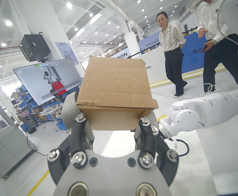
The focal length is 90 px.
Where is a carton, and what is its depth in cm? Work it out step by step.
Pixel: (114, 83)
Edges: (79, 93), (151, 95)
Size in pixels = sqrt((151 - 79)^2 + (95 - 93)^2) = 72 px
Real size: about 7.6 cm
Distance = focal length * real size / size in pixels = 90 * 7.6 / 72 = 9.5 cm
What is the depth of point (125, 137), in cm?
69.1
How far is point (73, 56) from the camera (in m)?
3.237
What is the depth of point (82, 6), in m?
3.008
